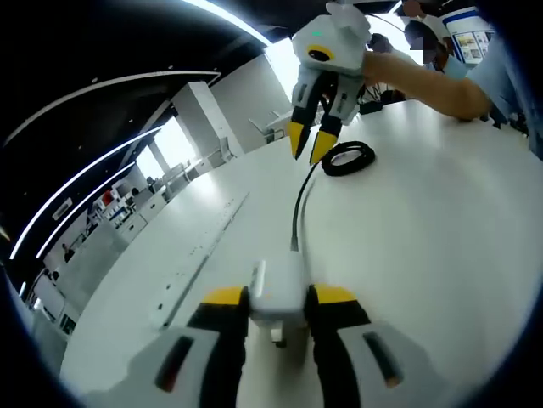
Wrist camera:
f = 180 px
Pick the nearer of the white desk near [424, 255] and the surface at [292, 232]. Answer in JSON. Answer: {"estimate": "white desk near [424, 255]"}
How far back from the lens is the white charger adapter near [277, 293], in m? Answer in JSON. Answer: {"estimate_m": 0.090}
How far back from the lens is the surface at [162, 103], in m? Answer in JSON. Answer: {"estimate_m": 3.433}
